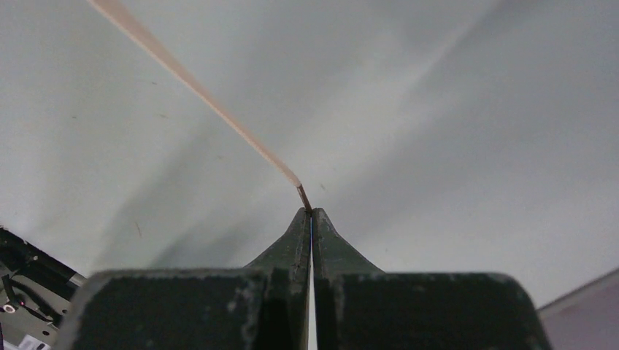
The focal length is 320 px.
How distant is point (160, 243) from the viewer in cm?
24.9

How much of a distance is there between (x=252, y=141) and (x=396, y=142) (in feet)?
0.309

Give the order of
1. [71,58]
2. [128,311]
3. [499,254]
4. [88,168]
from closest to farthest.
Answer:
[128,311] → [71,58] → [88,168] → [499,254]

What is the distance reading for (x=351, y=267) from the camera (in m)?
0.079

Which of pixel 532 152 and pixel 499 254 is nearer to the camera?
pixel 532 152

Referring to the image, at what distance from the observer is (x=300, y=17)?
0.175 metres

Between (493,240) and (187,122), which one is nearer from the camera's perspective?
(187,122)

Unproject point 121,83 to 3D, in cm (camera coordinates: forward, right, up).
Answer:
(19.4, -11.9, 5.7)

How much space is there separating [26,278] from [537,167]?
40.5cm

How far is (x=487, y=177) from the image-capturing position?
0.214 metres

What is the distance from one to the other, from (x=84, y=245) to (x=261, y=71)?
0.205 meters

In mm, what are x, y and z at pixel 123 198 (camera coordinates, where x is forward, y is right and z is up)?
(231, -140, -17)

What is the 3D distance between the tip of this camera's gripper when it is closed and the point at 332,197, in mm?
77

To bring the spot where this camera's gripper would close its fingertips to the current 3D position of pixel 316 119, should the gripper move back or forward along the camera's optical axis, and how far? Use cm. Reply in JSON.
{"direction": "forward", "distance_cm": 5.1}

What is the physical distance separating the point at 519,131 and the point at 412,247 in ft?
0.358

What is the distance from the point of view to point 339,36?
0.178m

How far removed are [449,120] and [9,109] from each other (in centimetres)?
28.5

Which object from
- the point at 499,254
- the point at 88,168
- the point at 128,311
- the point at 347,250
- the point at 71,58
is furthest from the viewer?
the point at 499,254

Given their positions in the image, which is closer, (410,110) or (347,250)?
(347,250)

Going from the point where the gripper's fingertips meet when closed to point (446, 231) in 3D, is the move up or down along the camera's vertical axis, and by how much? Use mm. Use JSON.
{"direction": "down", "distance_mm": 24}

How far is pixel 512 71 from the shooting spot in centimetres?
18.3

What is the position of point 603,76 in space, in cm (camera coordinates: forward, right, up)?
(18.3, 17.1, 5.8)

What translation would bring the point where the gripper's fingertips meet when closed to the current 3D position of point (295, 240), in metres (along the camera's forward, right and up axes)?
(-0.049, -0.005, -0.003)

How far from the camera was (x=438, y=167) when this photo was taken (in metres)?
0.212

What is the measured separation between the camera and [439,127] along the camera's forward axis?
20.0 cm

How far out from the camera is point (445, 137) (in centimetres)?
20.3

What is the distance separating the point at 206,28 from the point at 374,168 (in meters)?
0.134
